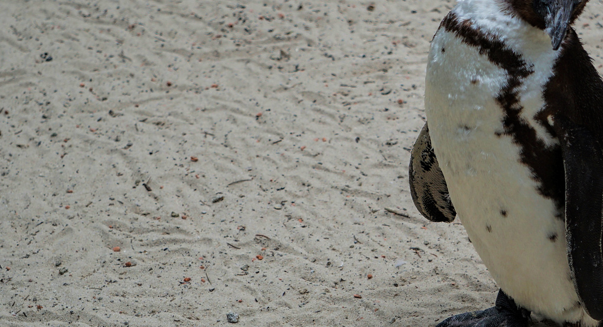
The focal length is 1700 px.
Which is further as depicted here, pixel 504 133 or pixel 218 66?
pixel 218 66

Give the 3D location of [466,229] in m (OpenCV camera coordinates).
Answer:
(0.64, 0.26, 6.61)

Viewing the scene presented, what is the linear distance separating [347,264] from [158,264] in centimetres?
88

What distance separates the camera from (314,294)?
24.8 feet

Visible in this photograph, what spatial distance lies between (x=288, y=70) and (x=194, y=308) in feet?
11.1

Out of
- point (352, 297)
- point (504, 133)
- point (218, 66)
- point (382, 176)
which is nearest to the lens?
point (504, 133)

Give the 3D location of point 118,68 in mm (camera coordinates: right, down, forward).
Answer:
(-1141, -594, 10727)

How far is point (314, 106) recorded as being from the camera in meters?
10.1

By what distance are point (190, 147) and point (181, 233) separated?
1221 mm

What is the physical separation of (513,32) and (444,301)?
2.22 m

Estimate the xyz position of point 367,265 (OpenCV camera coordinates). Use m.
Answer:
(0.31, 0.47, 7.92)

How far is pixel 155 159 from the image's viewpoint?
30.6 feet

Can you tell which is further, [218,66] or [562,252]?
[218,66]

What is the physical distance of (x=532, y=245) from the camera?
19.9 feet

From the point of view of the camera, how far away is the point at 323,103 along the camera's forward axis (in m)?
10.1

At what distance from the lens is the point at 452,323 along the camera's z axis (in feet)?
23.3

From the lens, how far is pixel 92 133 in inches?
383

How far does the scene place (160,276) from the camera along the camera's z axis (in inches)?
309

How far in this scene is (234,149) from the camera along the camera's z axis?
9451mm

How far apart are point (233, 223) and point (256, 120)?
151cm

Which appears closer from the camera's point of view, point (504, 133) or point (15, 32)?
point (504, 133)

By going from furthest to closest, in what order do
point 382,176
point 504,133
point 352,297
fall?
point 382,176
point 352,297
point 504,133

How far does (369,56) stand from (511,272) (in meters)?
4.61
